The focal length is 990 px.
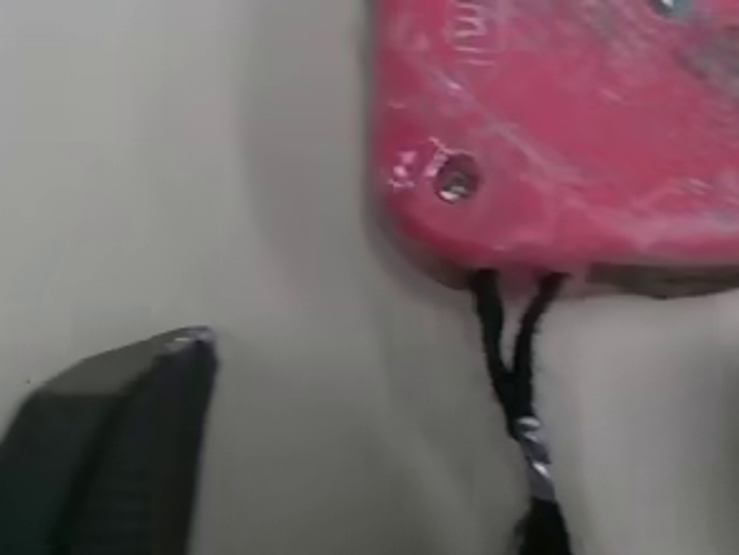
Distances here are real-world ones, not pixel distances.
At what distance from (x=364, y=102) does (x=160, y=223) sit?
0.028 meters

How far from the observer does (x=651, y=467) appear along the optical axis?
103 millimetres

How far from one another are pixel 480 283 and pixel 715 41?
0.118 feet

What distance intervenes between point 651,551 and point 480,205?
39 millimetres

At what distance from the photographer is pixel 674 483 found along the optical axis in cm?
10.3

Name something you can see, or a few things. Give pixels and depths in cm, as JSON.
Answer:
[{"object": "tape measure", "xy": [631, 26], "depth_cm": 10.4}]

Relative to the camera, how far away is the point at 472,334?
0.357ft

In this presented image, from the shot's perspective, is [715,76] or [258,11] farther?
[258,11]

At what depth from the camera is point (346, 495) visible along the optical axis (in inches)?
4.00

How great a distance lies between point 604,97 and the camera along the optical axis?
101mm

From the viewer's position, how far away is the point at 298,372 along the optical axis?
10.6 centimetres

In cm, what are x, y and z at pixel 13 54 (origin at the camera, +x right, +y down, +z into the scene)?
(-4.2, -2.6, 11.8)

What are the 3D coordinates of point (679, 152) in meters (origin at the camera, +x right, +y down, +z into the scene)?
(0.032, -0.013, 0.099)

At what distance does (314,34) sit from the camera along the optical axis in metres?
0.122

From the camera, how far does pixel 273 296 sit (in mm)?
109

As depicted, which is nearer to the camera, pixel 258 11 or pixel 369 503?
pixel 369 503
